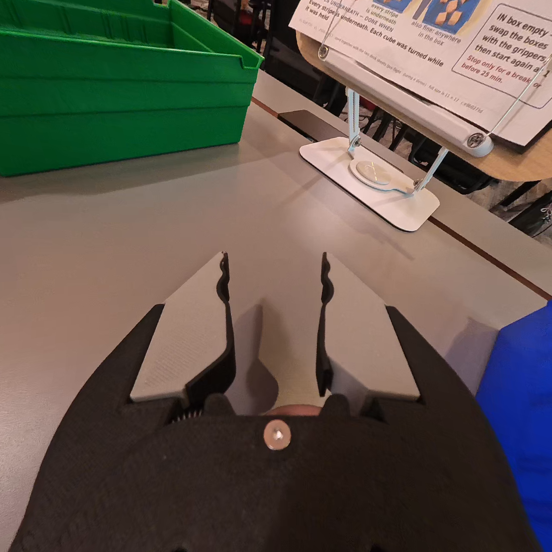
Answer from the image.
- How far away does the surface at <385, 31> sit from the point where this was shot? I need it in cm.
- Somewhere near 23.4 cm.
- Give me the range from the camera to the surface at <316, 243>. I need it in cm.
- Its depth is about 26.4 cm.
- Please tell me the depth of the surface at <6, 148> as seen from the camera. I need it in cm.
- Somewhere near 19.0 cm.
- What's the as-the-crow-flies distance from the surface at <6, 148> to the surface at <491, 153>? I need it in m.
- Close to 0.427 m.
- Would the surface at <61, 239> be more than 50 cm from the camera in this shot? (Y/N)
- N
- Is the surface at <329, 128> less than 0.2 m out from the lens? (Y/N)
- N
